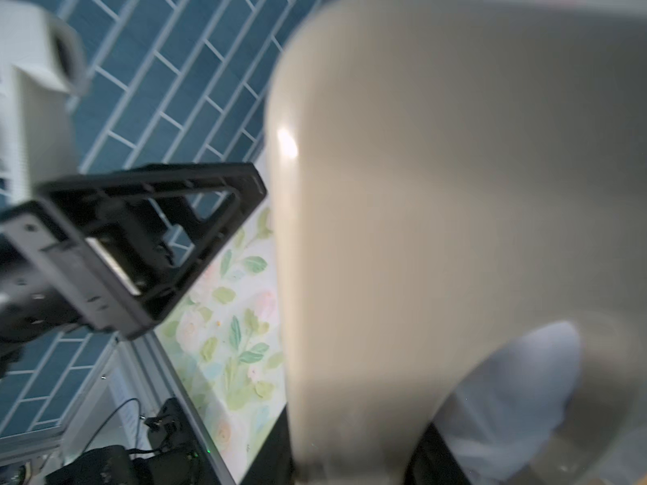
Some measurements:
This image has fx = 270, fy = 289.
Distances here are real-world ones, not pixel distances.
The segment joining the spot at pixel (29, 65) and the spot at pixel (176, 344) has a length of 17 inches.
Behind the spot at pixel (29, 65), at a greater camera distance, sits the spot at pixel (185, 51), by 12 inches.
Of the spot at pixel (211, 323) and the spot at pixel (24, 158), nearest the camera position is the spot at pixel (24, 158).
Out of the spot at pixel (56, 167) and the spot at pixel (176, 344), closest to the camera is the spot at pixel (56, 167).
